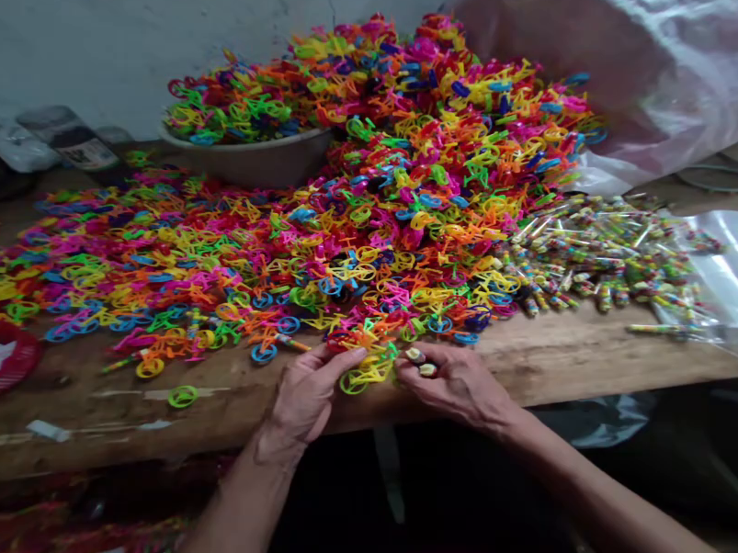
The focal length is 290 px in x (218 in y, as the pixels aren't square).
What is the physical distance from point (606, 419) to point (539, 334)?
15.77 inches

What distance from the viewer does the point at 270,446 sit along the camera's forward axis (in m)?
0.217

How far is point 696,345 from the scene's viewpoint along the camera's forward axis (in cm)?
32.6

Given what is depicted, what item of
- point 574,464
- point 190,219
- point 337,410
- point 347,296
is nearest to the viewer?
point 574,464

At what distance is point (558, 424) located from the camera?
0.569 meters

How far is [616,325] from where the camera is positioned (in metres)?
0.353

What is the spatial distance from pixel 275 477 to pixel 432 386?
151 mm

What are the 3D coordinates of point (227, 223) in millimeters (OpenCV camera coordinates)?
(-236, -119, 506)

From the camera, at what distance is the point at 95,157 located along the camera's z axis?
598 millimetres

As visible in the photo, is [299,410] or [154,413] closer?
[299,410]

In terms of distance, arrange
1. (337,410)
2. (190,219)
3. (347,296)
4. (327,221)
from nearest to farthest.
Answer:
(337,410) → (347,296) → (327,221) → (190,219)

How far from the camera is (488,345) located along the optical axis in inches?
13.95

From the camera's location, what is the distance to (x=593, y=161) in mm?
422

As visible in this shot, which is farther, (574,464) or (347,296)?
(347,296)

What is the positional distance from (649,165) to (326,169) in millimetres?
517

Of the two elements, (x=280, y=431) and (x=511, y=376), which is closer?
(x=280, y=431)

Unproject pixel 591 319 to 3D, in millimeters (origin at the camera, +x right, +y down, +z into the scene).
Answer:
(295, 75, 363)

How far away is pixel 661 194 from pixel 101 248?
3.182ft

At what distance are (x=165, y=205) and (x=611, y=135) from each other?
0.759 m

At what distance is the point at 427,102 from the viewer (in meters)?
0.458

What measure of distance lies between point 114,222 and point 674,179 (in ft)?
3.395

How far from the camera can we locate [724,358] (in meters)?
0.314

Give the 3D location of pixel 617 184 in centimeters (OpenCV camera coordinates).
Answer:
(37.7, -18.4, 42.4)
